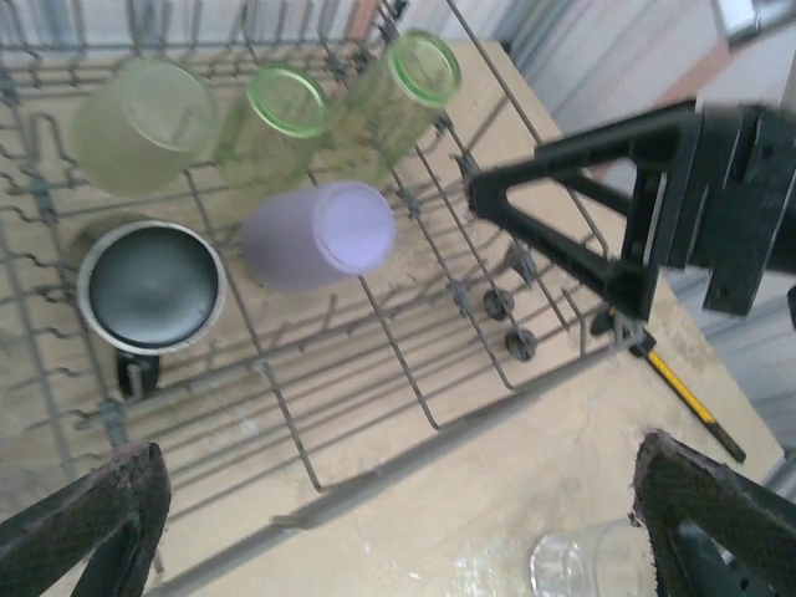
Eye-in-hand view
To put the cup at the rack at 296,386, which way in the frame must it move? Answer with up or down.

Down.

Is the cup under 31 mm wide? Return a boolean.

False

